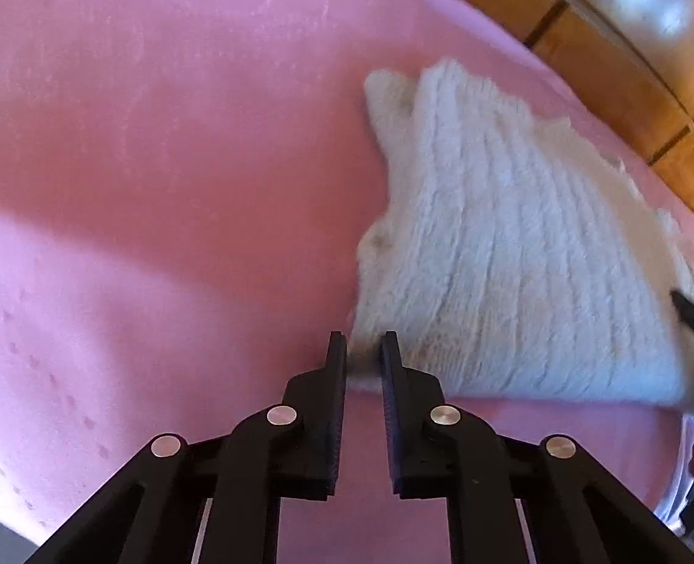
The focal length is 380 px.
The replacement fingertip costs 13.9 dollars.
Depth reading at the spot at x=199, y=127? Somewhere near 18.3 centimeters.
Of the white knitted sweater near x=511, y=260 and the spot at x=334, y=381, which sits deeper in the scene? The white knitted sweater near x=511, y=260 is the more distant one.
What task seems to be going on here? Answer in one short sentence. The robot seems to be folding or handling a piece of cloth.
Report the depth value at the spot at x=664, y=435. 20.9 centimeters or so.
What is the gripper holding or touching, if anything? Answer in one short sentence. The gripper's fingertips are at the edge of a white ribbed piece of fabric.
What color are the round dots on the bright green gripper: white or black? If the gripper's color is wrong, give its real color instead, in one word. Black
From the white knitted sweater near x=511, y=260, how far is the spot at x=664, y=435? Roughly 24.0 centimeters.
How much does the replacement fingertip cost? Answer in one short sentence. The replacement fingertip costs 13.9 dollars.
